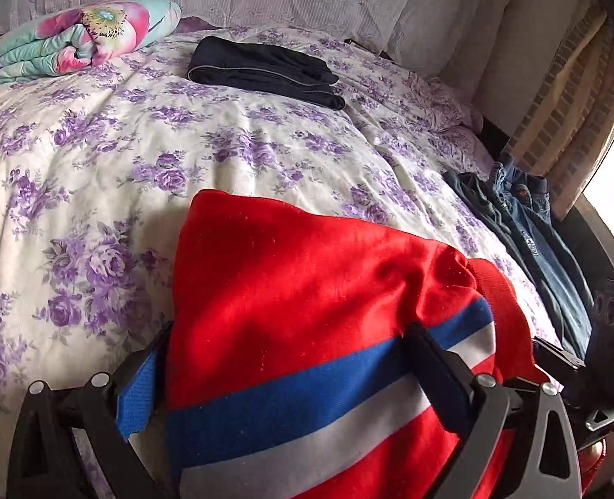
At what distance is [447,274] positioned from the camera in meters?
0.129

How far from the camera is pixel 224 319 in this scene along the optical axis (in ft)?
0.259

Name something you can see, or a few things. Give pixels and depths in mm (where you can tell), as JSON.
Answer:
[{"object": "flowered bed sheet", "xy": [81, 164], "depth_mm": 131}, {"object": "rolled floral blanket", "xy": [73, 39]}]

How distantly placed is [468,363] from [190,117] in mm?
293

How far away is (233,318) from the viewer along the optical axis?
8.0 centimetres

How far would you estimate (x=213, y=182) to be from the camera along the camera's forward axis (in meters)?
0.169

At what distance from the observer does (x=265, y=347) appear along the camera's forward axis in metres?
0.077

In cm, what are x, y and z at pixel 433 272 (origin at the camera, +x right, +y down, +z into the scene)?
(6.4, 1.2, 12.3)

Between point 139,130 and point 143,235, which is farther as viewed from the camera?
point 139,130

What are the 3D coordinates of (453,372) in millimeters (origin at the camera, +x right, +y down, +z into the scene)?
(48, 40, 70)

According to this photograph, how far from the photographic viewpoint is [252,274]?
0.283 feet

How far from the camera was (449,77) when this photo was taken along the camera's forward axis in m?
0.687

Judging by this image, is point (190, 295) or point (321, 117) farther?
point (321, 117)

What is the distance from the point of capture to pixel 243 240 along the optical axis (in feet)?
0.304

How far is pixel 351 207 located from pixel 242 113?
0.165 m

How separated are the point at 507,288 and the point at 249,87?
39.8cm

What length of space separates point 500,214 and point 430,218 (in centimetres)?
21.6
